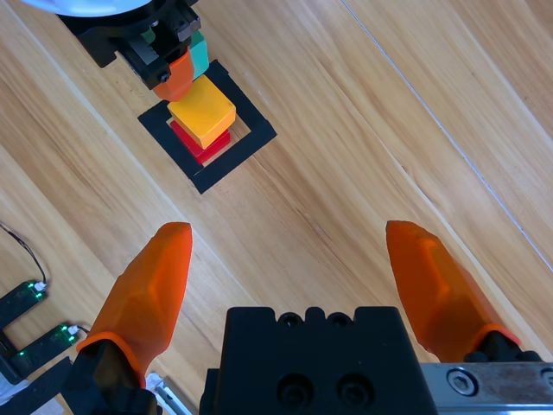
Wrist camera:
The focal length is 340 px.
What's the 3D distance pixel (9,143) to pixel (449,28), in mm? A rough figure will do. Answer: Roughly 489 mm
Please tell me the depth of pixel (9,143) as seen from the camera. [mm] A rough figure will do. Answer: Roughly 329 mm
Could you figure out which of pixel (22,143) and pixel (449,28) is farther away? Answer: Pixel (449,28)
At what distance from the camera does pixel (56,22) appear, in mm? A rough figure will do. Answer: Roughly 338 mm
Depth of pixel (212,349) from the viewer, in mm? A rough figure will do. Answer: Roughly 345 mm
